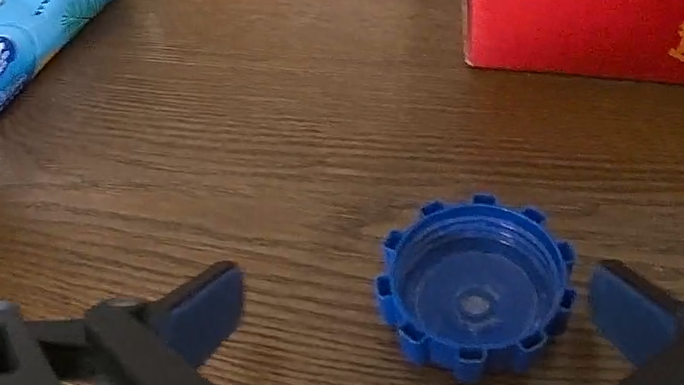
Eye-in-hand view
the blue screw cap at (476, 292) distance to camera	16.0 cm
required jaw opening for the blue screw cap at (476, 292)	5.2 cm
